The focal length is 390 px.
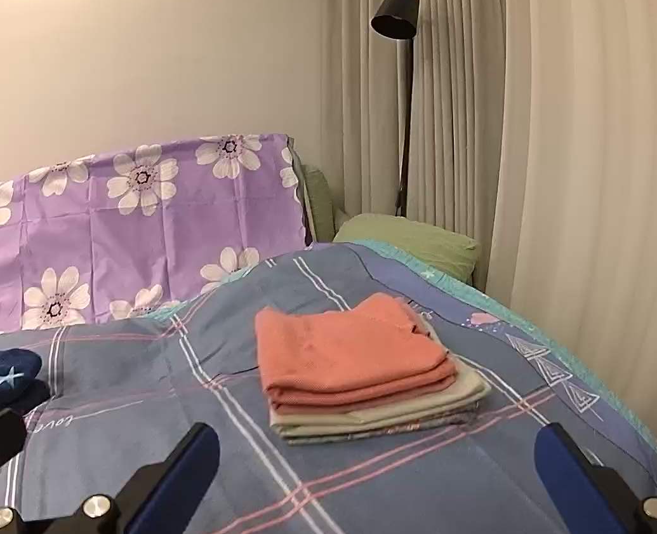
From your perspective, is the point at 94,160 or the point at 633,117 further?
the point at 94,160

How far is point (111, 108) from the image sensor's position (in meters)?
1.215

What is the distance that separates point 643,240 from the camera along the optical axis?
63.9 cm

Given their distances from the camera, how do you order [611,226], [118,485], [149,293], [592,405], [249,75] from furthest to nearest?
[249,75] > [149,293] > [611,226] > [592,405] > [118,485]

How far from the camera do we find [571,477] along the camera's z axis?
7.2 cm

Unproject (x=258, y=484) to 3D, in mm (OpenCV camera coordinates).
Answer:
(-66, 187, 296)

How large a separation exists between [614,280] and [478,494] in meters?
0.702

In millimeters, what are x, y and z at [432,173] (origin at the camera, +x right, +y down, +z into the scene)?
(331, -312, 1204)

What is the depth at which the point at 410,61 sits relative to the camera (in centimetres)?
121.5

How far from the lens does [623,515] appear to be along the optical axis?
0.050m

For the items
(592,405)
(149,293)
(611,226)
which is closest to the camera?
(592,405)

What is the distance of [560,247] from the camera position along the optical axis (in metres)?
0.833

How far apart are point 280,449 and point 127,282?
3.032ft

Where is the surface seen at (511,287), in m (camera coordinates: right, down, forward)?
(0.505, 0.050, 0.987)

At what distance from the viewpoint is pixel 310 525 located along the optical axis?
10.00 inches

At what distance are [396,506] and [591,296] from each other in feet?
2.530

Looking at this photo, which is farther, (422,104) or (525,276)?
(422,104)

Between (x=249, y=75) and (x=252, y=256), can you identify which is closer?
(x=252, y=256)

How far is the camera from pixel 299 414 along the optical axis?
0.342m

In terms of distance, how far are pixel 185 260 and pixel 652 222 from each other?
4.182 feet

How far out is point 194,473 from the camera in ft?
0.287

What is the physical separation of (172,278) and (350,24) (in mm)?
1249

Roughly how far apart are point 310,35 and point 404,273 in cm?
137.7
